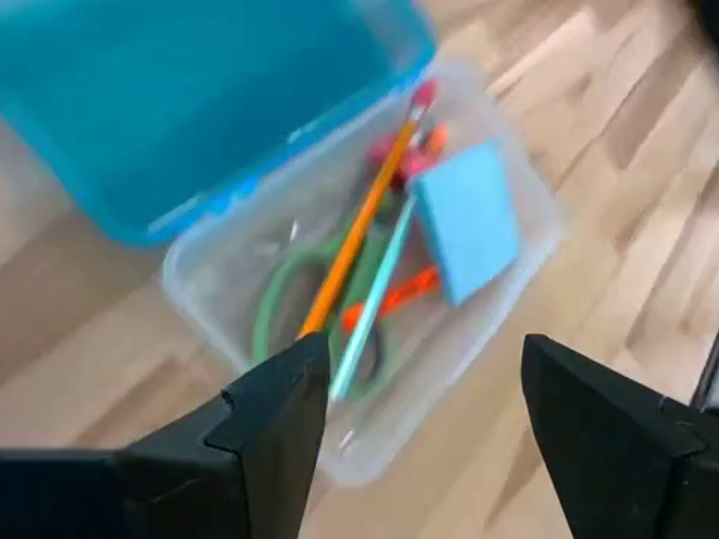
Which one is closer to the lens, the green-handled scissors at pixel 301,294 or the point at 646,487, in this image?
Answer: the point at 646,487
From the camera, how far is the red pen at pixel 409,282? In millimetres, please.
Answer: around 287 millimeters
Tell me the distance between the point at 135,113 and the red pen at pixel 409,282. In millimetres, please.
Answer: around 166 millimeters
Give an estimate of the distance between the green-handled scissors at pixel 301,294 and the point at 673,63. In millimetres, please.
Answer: around 522 millimeters
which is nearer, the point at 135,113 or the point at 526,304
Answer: the point at 135,113
